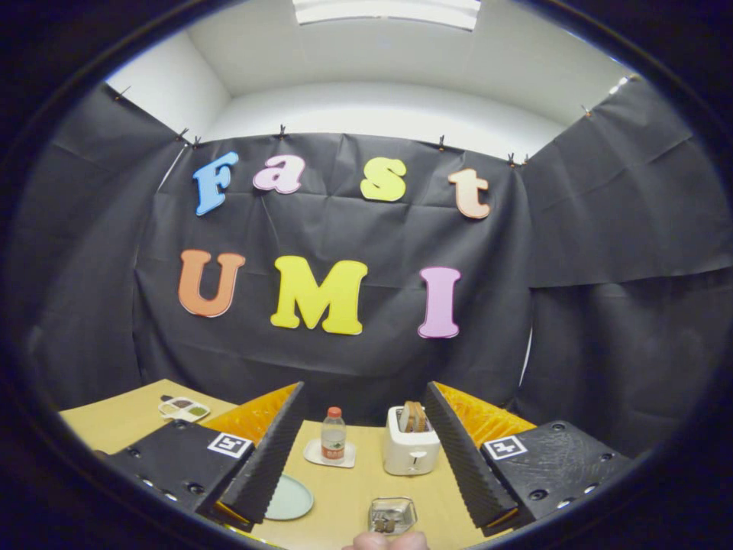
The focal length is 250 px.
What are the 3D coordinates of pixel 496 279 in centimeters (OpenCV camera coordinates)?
(52.6, 2.1, 89.9)

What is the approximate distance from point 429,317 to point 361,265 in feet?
1.10

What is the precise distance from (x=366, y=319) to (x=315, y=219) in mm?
487

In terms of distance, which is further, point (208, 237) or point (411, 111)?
point (411, 111)

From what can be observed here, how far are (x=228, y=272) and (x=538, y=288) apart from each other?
1267mm

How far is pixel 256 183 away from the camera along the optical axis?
0.97 metres

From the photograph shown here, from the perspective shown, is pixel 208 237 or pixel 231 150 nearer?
pixel 208 237

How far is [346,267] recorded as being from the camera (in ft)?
2.99

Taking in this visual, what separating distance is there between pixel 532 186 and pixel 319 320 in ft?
3.84

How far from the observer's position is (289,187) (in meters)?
0.97

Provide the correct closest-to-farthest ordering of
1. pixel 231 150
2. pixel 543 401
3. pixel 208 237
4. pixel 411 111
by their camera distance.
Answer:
pixel 543 401
pixel 208 237
pixel 231 150
pixel 411 111

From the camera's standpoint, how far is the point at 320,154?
103.3 centimetres

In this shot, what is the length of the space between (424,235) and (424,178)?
34.3 cm

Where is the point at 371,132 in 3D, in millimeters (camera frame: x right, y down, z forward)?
(21, -880, 1112)

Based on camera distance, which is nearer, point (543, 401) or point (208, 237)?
point (543, 401)

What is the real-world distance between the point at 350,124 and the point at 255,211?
77.5 centimetres

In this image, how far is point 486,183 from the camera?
3.323 feet

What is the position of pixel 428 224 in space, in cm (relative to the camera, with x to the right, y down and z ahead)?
(25.0, -23.6, 95.5)

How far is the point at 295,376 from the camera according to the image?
0.81 metres

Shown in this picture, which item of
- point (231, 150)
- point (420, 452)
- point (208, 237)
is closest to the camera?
point (420, 452)

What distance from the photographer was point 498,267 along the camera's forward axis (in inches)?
35.75

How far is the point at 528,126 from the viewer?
44.13 inches

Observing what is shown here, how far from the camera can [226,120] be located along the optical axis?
1.13 m
